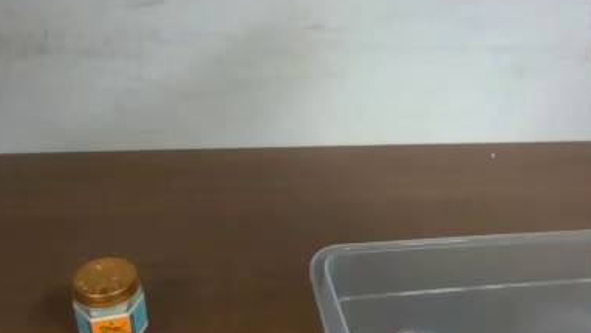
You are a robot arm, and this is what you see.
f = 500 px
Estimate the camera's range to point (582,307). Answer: That's 315 millimetres.
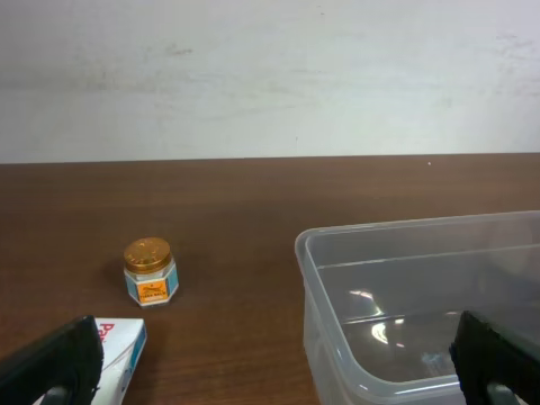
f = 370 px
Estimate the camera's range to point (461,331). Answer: That's 91 millimetres.
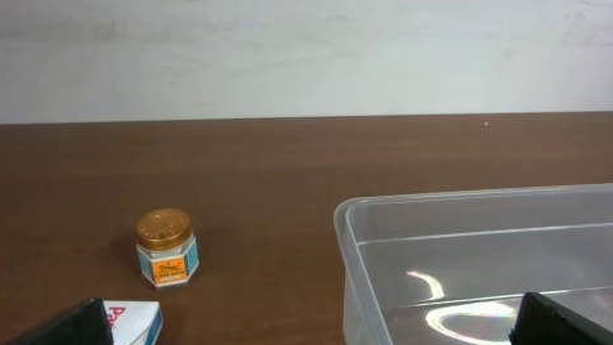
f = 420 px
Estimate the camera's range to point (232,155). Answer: That's 520 millimetres.
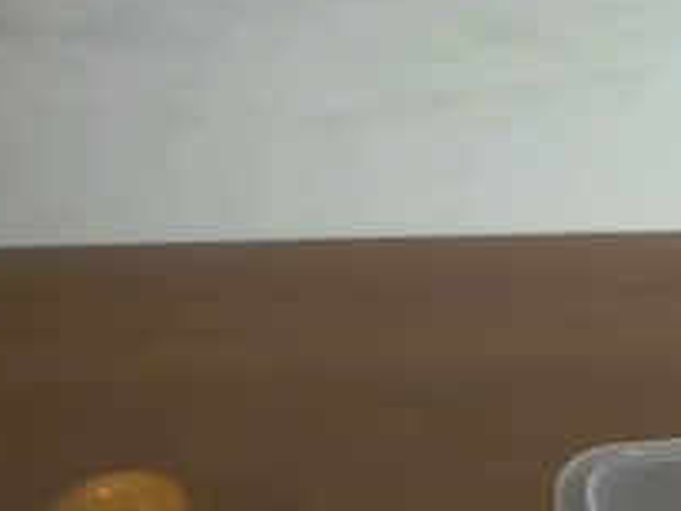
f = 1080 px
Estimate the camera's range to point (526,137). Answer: That's 612 millimetres.
